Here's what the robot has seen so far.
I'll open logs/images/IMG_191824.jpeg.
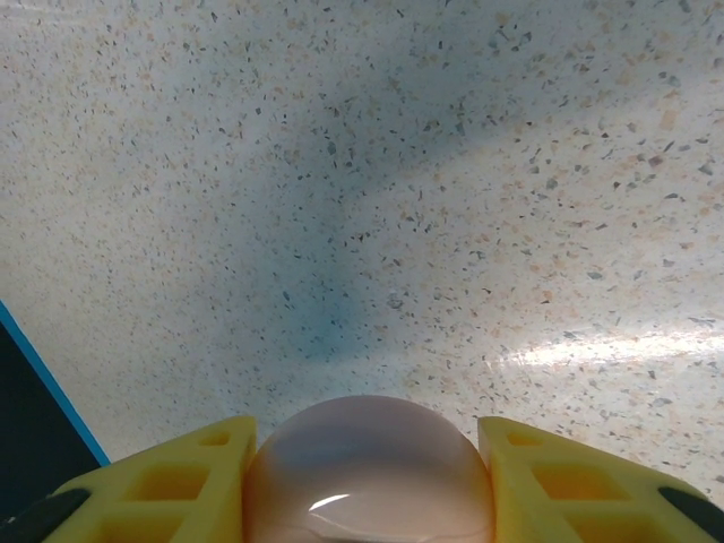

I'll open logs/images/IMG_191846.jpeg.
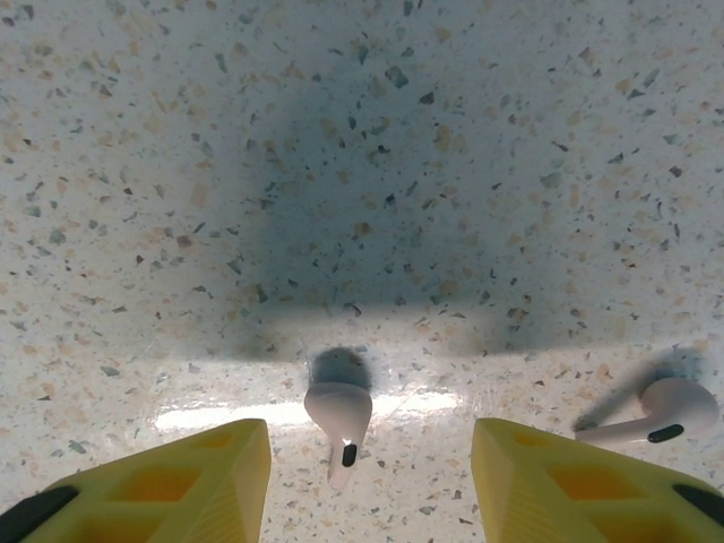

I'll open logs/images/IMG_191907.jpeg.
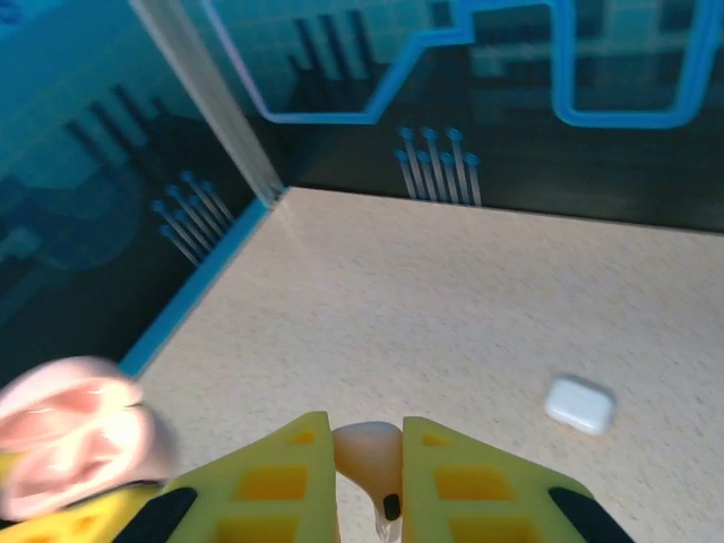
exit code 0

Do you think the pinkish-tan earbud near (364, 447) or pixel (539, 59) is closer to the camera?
the pinkish-tan earbud near (364, 447)
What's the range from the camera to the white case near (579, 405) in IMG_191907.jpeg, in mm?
~427 millimetres
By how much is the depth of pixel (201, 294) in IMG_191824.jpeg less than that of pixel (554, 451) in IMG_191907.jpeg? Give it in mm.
157 millimetres
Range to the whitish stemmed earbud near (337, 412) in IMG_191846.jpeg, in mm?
~101 millimetres
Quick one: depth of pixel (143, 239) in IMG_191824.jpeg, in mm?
~277 millimetres
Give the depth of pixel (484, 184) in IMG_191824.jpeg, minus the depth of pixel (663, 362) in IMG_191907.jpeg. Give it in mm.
-290 millimetres
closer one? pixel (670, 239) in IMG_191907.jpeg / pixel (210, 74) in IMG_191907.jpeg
pixel (670, 239) in IMG_191907.jpeg
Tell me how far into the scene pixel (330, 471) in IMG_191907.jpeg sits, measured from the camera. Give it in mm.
~68 millimetres
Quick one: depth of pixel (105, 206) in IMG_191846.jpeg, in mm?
~98 millimetres
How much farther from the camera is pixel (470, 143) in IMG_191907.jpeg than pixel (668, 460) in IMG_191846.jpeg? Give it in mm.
474 millimetres
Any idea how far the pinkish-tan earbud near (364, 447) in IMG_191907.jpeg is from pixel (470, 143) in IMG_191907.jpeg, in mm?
~568 millimetres
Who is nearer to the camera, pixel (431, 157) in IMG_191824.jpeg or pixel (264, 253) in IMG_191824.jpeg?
pixel (431, 157) in IMG_191824.jpeg
